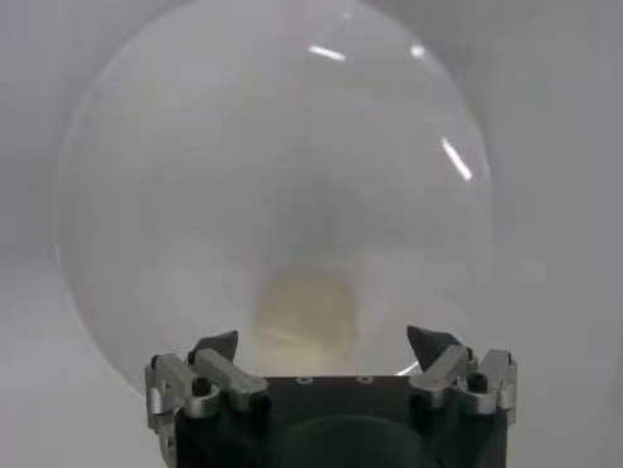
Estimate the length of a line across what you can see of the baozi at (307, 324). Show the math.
True size ≈ 7.9 cm
Endpoints: (256, 324), (356, 324)
Size in pixels = 356 - 256 = 100 px
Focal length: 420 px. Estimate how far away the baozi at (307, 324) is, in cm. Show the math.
Distance = focal length × true size / size in pixels = 420 × 7.9 / 100 = 33.2 cm
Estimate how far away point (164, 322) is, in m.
0.295
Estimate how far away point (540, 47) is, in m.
0.355
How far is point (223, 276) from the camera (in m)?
0.303
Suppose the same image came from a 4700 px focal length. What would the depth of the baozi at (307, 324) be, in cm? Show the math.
Distance = focal length × true size / size in pixels = 4700 × 7.9 / 100 = 371.3 cm
